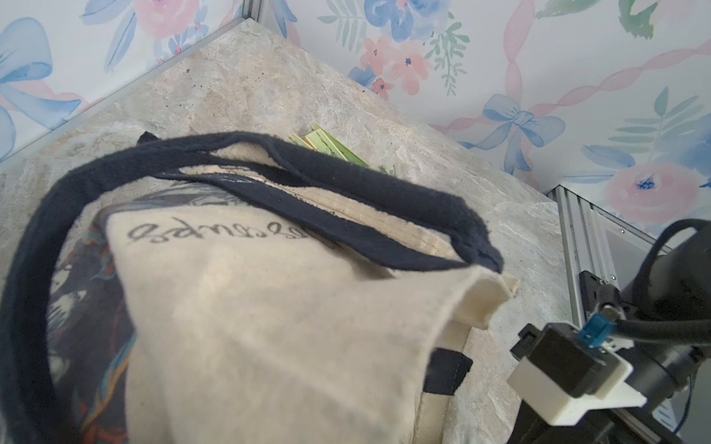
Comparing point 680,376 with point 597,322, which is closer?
point 597,322

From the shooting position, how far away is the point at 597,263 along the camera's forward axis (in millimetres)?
628

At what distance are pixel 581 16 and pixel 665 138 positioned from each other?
0.824ft

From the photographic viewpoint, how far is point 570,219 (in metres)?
0.677

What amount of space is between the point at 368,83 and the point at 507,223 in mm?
368

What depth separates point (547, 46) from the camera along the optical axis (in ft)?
1.918

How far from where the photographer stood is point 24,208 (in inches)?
10.77

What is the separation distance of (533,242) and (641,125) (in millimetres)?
263

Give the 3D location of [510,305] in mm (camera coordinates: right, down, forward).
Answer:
(206, 107, 490)

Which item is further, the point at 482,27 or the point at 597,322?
the point at 482,27

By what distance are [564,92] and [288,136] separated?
1.581 ft

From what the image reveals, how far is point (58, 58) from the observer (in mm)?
313

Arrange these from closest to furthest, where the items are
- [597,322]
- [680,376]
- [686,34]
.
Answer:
[597,322], [680,376], [686,34]

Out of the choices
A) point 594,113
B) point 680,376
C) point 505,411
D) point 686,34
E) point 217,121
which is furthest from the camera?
point 594,113

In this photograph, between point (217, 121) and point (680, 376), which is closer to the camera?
point (680, 376)

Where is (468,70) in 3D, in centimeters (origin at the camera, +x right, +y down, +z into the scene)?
(20.0, -26.0, 63.6)

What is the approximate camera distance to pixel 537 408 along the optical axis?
0.215m

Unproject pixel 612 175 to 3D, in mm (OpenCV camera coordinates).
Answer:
(469, -84, 695)

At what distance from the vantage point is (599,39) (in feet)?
1.849

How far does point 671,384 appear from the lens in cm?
26.0

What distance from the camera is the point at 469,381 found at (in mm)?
395

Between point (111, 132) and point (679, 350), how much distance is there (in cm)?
55.2

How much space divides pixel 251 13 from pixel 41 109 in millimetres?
444
